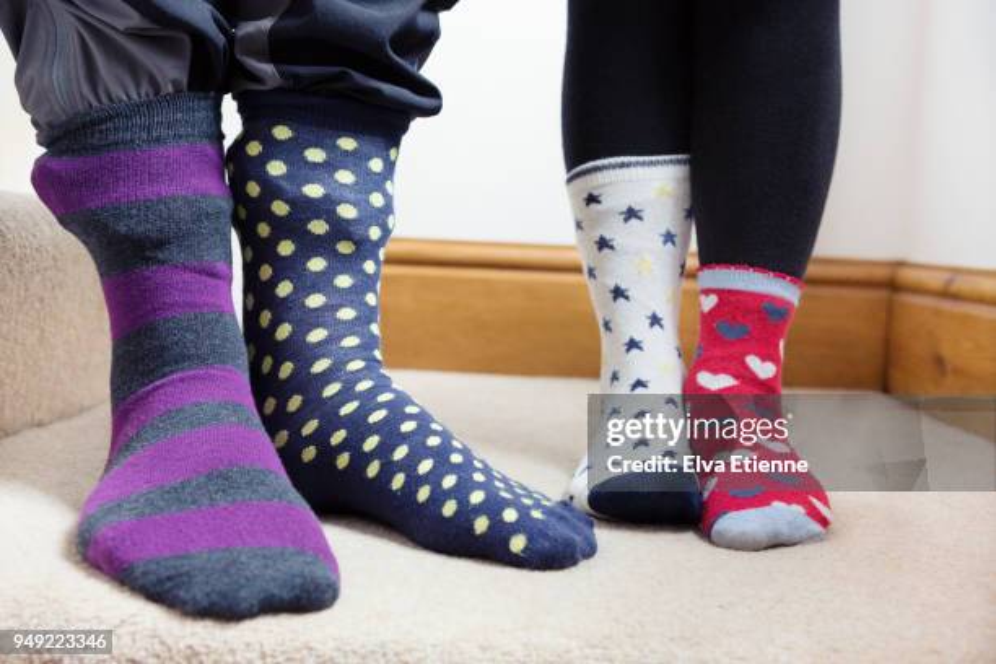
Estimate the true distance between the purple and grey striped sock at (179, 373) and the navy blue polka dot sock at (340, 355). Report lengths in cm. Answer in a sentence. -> From the purple and grey striped sock at (179, 373) to the navy blue polka dot sock at (340, 355) it is 10 centimetres.
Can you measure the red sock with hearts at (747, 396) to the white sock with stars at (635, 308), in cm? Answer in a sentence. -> Taking depth into account, the red sock with hearts at (747, 396) and the white sock with stars at (635, 308) are 9 centimetres apart.
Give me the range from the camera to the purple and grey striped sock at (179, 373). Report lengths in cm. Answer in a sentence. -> The purple and grey striped sock at (179, 373) appears at a camera distance of 83 centimetres.
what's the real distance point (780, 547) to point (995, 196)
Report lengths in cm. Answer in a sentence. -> Measured point to point, point (780, 547) and point (995, 196) are 57 centimetres apart.
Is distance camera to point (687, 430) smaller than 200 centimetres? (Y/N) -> Y
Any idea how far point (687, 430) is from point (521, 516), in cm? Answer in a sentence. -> Going straight from point (687, 430) to point (521, 516) covers 17 centimetres.
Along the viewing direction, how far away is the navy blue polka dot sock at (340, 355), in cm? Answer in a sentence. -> The depth of the navy blue polka dot sock at (340, 355) is 89 centimetres.
